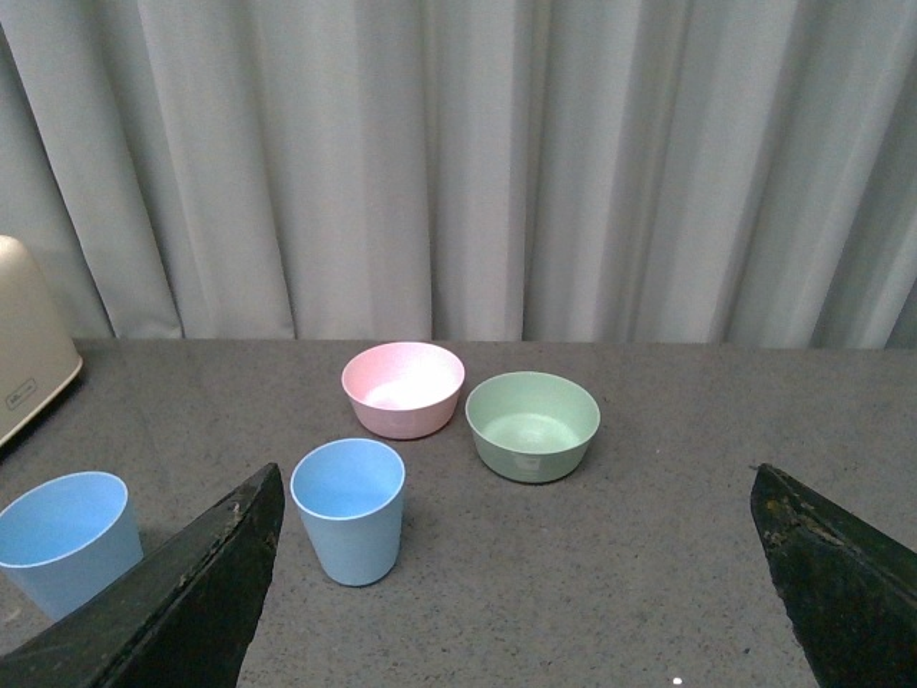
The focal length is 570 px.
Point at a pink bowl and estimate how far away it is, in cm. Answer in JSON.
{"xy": [403, 386], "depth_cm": 61.6}
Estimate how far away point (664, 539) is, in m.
0.443
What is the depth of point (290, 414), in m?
0.583
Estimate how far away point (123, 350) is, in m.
0.694
